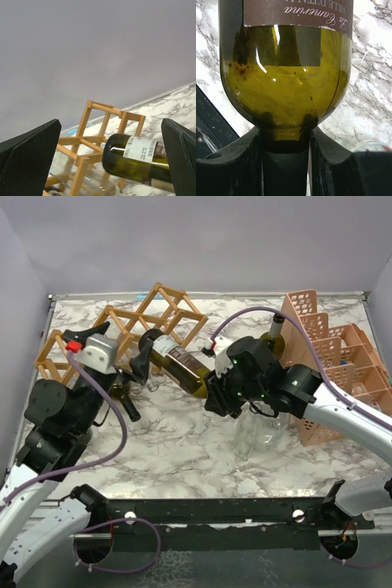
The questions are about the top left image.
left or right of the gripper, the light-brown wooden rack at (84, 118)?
Left!
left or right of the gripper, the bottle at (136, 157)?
Right!
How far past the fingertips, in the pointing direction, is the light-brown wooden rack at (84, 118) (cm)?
That'd be 19.5 cm.
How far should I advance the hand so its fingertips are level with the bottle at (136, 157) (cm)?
2.6 cm ahead.
